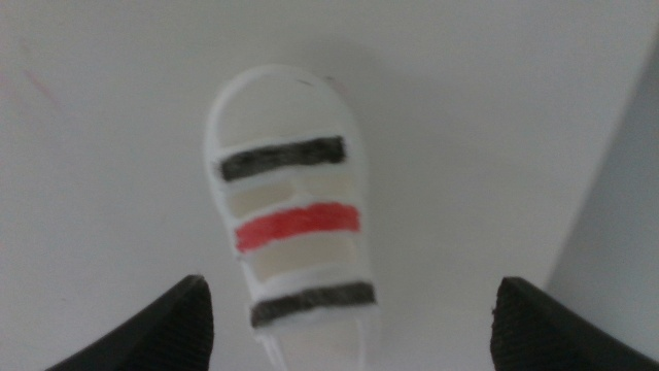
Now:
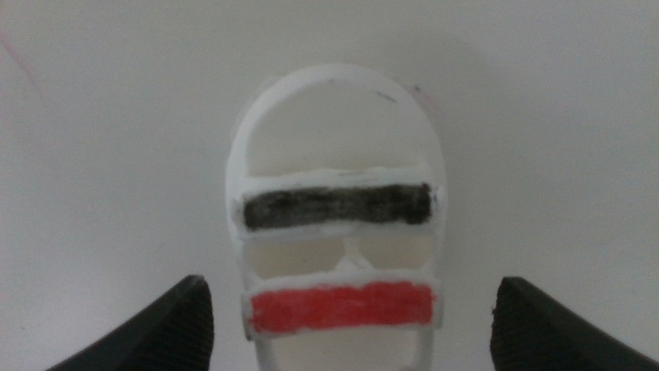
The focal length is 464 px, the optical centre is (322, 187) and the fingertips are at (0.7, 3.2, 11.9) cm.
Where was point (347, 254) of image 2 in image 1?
[295, 190]
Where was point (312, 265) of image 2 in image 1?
[273, 200]
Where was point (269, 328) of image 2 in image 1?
[249, 247]
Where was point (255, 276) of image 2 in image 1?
[236, 218]
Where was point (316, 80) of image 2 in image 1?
[255, 76]
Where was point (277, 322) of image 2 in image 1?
[254, 241]
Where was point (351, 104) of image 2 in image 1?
[280, 93]
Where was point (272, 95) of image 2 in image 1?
[227, 91]
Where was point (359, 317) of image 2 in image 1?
[307, 226]
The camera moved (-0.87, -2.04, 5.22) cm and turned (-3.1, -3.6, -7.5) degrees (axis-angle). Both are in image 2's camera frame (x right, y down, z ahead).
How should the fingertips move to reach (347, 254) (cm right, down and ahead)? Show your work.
Same point in image 1: (295, 190)
Lens distortion: small
Without the rotation = (295, 190) rotated by (3.1, 3.6, 7.5) degrees = (326, 163)
Shift in y = 163 - 254 = -91 px
Pixels from centre = 163 - 187 = -24 px
Depth = (focal length * move down - pixels from centre * move ahead) / shift = (464 * (-2.04) - (-24) * 5.22) / (-91) = (-946.56 - (-125.28)) / (-91) = -821.28 / (-91) = 9.0 cm
Right of the camera = (x - centre x) * depth / focal length = (347 - 322) * 9.0 / 464 = 0.5 cm
Down from the camera = (y - centre y) * depth / focal length = (254 - 187) * 9.0 / 464 = 1.3 cm
From the fingertips = (right, down, depth) - fingertips = (0.5, 1.3, 9.0) - (0.7, 3.2, 11.9) = (-0.2, -1.9, -2.9) cm
Would closing now pinch that exact spot? no
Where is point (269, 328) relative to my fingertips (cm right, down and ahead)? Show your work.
Same point in image 1: (249, 247)
Lens distortion: small
Without the rotation = (249, 247) rotated by (3.1, 3.6, 7.5) degrees = (273, 213)
Shift in y = 213 - 328 = -115 px
Pixels from centre = 213 - 187 = 26 px
Depth = (focal length * move down - pixels from centre * move ahead) / shift = (464 * (-2.04) - 26 * 5.22) / (-115) = (-946.56 - 135.72) / (-115) = -1082.28 / (-115) = 9.4 cm
Right of the camera = (x - centre x) * depth / focal length = (269 - 322) * 9.4 / 464 = -1.1 cm
Down from the camera = (y - centre y) * depth / focal length = (328 - 187) * 9.4 / 464 = 2.9 cm
From the fingertips = (right, down, depth) - fingertips = (-1.1, 2.9, 9.4) - (0.7, 3.2, 11.9) = (-1.8, -0.3, -2.5) cm
Would closing now pinch that exact spot? maybe
